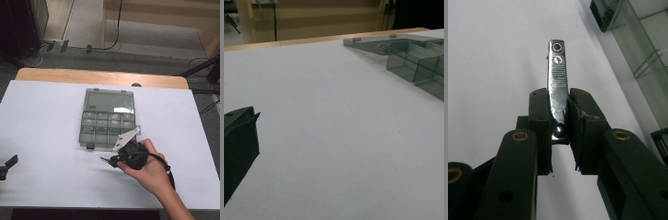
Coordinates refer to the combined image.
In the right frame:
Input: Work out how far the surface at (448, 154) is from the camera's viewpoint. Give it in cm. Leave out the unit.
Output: 15.2
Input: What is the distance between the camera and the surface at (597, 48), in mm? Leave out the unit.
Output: 173
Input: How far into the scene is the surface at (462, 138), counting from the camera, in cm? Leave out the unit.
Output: 15.5
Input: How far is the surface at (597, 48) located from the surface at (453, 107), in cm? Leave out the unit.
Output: 13.2
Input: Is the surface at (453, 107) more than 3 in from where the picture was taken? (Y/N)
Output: Y
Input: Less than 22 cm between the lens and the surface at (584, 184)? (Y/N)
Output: Y
